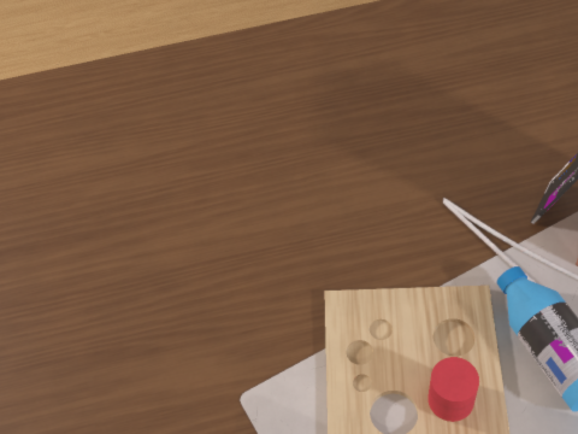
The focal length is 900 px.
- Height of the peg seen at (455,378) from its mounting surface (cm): 5.0 centimeters
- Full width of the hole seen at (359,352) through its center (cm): 2.8 centimeters
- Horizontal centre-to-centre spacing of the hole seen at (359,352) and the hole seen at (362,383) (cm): 3.4 centimeters
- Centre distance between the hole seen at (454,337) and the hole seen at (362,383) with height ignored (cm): 10.9 centimeters
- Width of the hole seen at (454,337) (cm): 4.4 centimeters
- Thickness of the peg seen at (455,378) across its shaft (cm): 4.6 centimeters
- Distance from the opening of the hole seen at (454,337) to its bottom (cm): 0.7 centimeters
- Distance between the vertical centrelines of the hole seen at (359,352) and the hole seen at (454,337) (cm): 10.0 centimeters
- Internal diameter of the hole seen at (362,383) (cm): 1.9 centimeters
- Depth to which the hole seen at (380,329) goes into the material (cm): 0.4 centimeters
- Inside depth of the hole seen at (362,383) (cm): 0.3 centimeters
